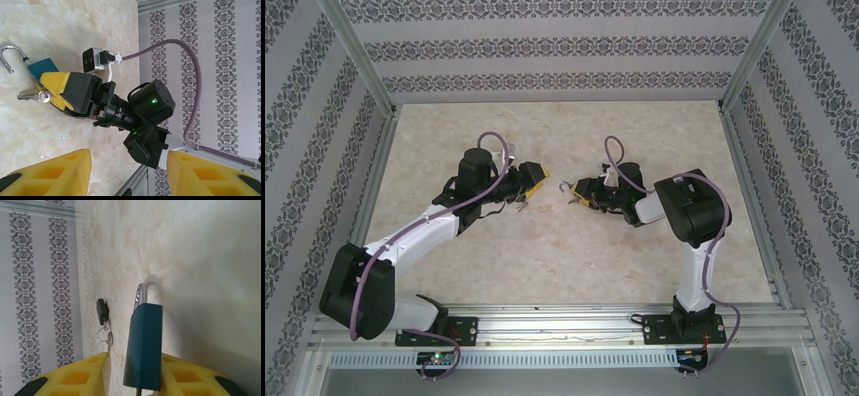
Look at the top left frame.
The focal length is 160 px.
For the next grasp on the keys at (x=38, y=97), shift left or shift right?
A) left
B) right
A
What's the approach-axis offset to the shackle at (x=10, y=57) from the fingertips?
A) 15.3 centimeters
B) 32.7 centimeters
A
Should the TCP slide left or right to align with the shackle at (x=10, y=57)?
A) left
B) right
A
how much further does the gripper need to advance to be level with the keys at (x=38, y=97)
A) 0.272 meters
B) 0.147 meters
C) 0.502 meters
B
